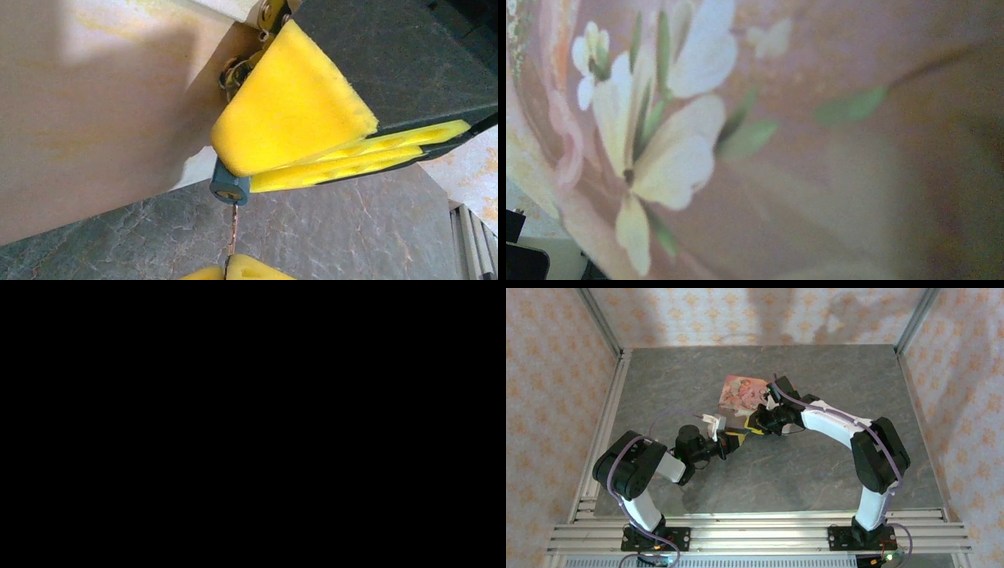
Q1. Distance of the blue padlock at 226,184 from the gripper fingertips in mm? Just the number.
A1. 26

